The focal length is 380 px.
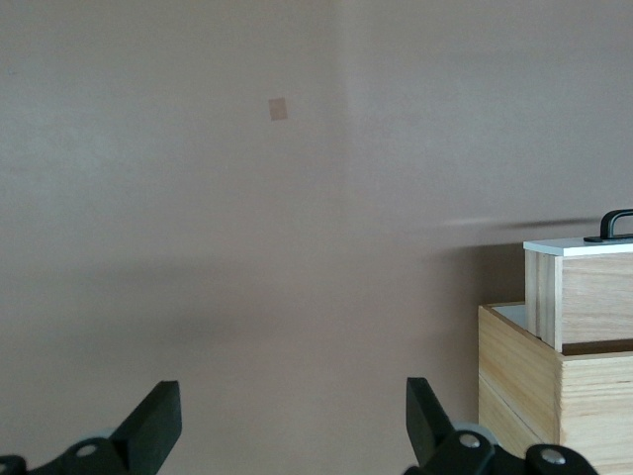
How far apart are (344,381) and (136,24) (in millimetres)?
610

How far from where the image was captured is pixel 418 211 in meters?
0.578

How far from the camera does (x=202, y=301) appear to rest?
58.9cm

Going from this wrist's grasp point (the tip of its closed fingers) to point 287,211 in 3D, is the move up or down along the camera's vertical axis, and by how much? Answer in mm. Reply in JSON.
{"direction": "up", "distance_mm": 108}

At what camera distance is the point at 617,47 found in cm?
55.2

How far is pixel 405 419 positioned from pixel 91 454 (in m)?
0.610

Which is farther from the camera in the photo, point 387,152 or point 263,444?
point 263,444

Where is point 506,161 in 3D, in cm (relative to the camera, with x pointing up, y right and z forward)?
(12.0, 28.1, 57.2)

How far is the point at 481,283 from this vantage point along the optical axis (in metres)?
0.598

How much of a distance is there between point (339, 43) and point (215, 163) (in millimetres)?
248

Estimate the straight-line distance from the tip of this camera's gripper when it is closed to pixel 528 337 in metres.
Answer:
0.405

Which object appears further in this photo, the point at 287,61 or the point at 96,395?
the point at 96,395

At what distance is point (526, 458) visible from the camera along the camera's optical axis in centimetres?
10.0

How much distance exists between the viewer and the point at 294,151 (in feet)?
1.838

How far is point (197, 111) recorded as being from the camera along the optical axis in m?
0.548

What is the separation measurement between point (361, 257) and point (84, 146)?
0.436 metres

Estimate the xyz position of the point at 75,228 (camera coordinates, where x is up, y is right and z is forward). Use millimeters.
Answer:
(20, -363, 566)

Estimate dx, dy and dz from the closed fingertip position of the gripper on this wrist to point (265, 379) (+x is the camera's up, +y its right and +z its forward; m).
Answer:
(-0.157, -0.076, 0.446)

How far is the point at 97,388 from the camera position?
604mm

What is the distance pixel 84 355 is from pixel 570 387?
2.177 ft

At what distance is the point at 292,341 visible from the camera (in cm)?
60.3

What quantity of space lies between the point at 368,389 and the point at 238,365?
211 mm

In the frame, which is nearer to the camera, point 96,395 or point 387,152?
point 387,152

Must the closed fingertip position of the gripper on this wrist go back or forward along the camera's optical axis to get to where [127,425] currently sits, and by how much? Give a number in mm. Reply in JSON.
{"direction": "back", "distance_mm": 47}

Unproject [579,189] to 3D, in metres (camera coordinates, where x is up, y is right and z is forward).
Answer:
(0.080, 0.397, 0.581)
